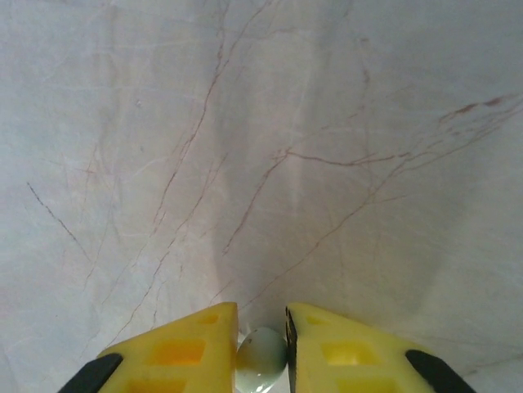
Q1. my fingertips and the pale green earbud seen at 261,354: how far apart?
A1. It measures 0.9 cm.

